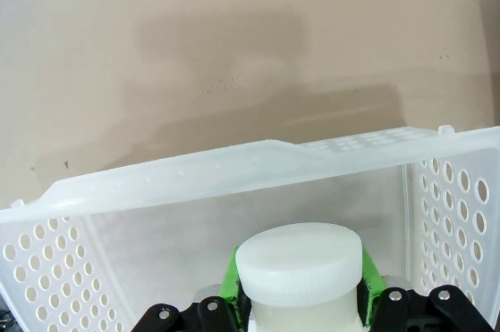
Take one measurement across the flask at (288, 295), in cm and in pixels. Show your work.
Real span ~ 4.1 cm
Opposite edges: (249, 298), (356, 291)
Span in pixels = sqrt((356 - 249)**2 + (298 - 291)**2) = 107 px
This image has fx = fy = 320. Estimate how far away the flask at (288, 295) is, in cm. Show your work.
Distance from the camera = focal length * real span / span in pixels = 320 * 4.1 / 107 = 12.3 cm
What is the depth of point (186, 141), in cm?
15.5
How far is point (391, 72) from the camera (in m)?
0.143
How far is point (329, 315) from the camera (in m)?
0.113
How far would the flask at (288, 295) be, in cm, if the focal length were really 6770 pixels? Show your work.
Distance from the camera = focal length * real span / span in pixels = 6770 * 4.1 / 107 = 259.4 cm
